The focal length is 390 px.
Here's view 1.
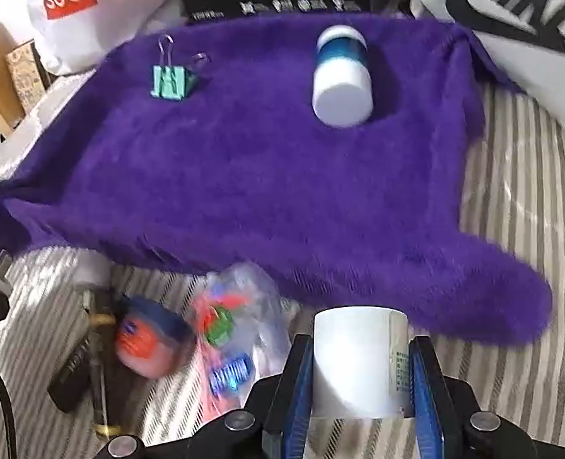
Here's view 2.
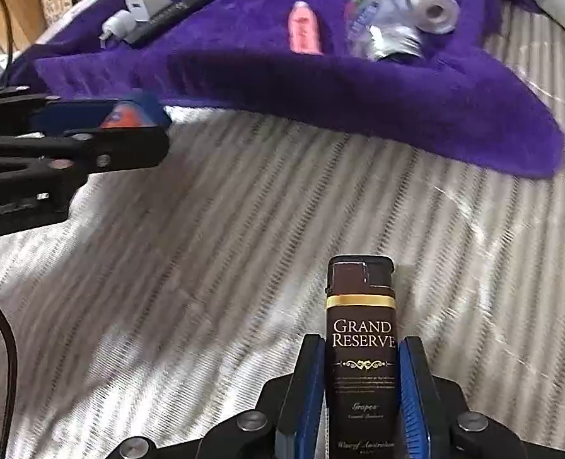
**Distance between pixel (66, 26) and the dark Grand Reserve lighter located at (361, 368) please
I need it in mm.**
approx. 358 millimeters

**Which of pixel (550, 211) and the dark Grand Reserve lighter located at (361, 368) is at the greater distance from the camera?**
pixel (550, 211)

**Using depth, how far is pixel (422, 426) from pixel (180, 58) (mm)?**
approx. 191 millimeters

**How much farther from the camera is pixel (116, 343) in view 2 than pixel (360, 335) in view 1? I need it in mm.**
52 millimeters

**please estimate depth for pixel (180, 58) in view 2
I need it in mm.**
approx. 184 millimeters

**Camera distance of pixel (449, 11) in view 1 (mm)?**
approx. 227 millimeters

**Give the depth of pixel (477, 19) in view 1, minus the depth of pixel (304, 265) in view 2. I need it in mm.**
59 millimeters

